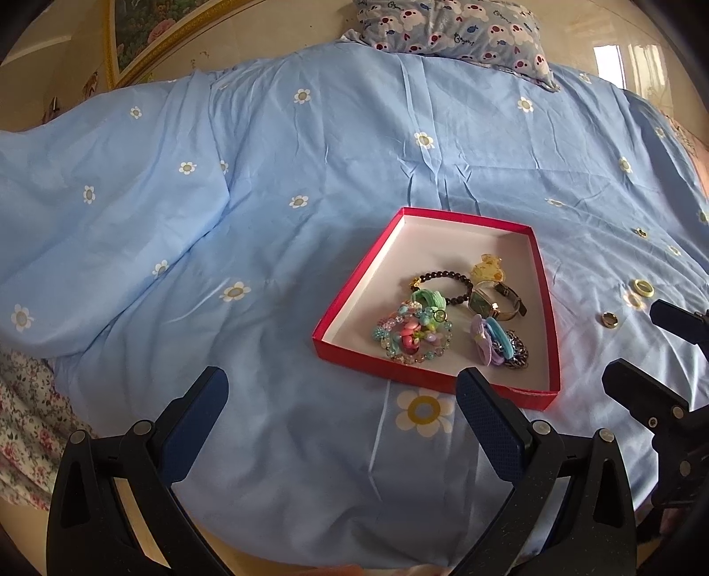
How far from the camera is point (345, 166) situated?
0.593 metres

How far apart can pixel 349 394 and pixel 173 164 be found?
743 millimetres

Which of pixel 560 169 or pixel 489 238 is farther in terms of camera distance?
pixel 560 169

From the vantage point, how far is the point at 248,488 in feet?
0.601

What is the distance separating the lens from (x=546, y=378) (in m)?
0.171

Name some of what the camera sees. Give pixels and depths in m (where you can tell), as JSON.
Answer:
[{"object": "bright window", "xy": [609, 61]}, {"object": "floral sheet", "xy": [22, 420]}, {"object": "pale blue cover", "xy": [309, 177], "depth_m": 0.626}]

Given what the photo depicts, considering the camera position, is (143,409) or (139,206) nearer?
(143,409)

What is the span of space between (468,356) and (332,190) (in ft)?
1.660

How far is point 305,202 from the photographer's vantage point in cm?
61.0

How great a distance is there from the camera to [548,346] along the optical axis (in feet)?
0.623

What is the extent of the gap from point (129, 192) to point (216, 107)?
390 mm

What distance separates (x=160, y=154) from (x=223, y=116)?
222mm

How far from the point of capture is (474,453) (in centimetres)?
15.0

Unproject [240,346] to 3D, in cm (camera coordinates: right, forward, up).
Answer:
(-11.9, 30.4, -6.5)

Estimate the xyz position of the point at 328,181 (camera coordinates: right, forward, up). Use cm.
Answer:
(-3.2, 61.3, 25.9)

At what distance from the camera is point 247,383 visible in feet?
0.868

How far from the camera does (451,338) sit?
0.237 meters
